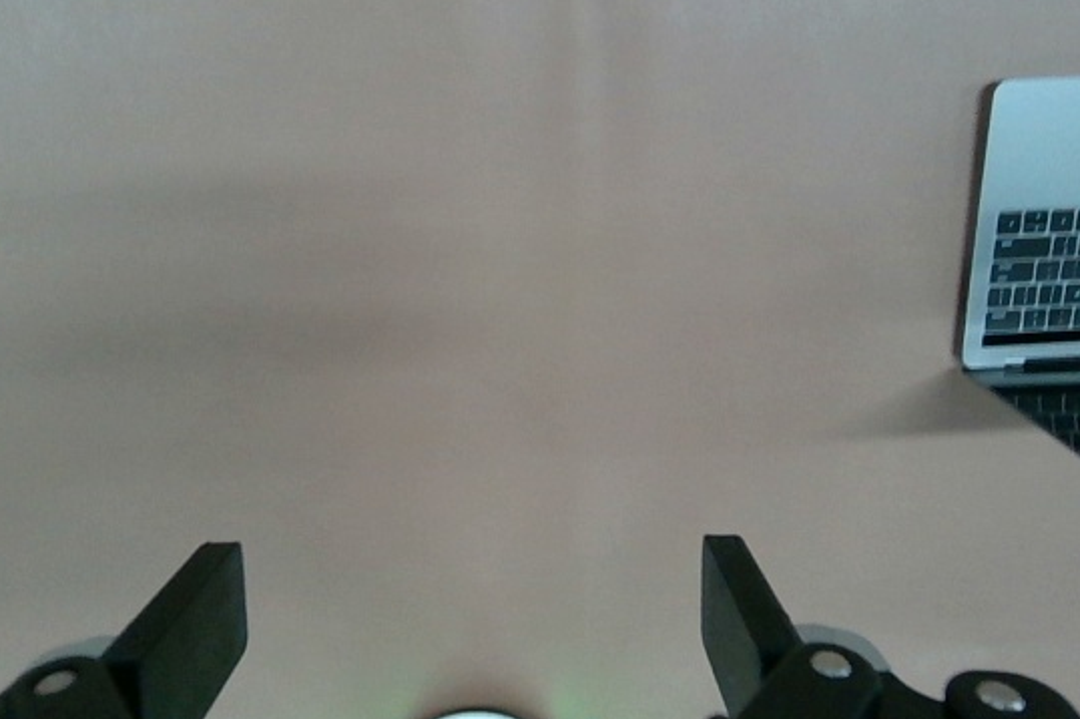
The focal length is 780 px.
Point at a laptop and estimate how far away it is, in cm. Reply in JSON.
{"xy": [1062, 282], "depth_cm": 56.3}
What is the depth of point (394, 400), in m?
0.582
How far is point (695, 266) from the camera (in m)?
0.556
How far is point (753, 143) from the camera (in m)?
0.533
